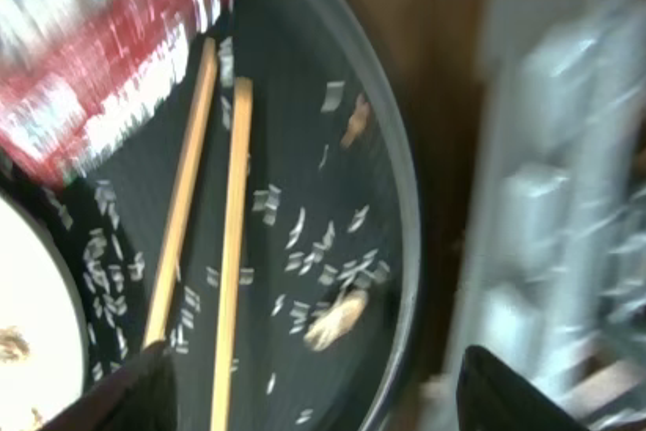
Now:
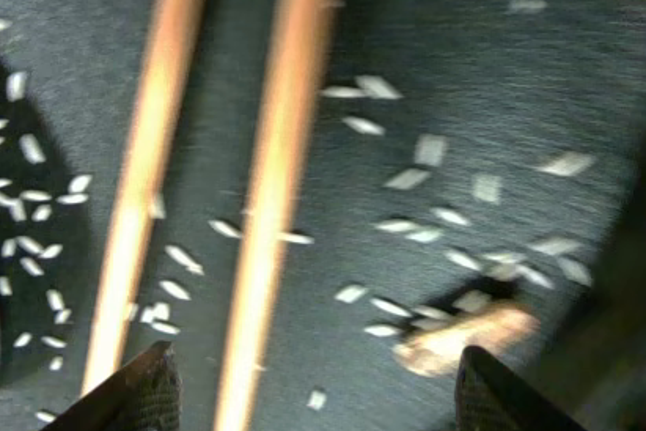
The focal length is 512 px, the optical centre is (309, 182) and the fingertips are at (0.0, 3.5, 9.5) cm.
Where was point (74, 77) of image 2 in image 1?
[142, 216]
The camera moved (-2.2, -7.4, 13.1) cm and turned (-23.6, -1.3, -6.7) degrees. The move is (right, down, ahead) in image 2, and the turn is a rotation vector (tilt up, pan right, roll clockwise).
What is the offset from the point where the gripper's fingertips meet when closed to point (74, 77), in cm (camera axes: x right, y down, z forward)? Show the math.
Match in image 1: (142, 216)
Lens distortion: small
Corrected for the turn = (142, 216) rotated by (23.6, 1.3, 6.7) degrees = (154, -22)
Shift in y = -22 - 77 = -99 px
Pixels from centre = -22 - 182 = -204 px
Depth = (focal length * move down - pixels from centre * move ahead) / shift = (512 * (-7.4) - (-204) * 13.1) / (-99) = (-3788.8 - (-2672.4)) / (-99) = -1116.4 / (-99) = 11.3 cm
Right of the camera = (x - centre x) * depth / focal length = (74 - 309) * 11.3 / 512 = -5.2 cm
Down from the camera = (y - centre y) * depth / focal length = (77 - 182) * 11.3 / 512 = -2.3 cm
From the fingertips = (right, down, depth) - fingertips = (-5.2, -2.3, 11.3) - (0.0, 3.5, 9.5) = (-5.2, -5.8, 1.8) cm
Between the fingers? no
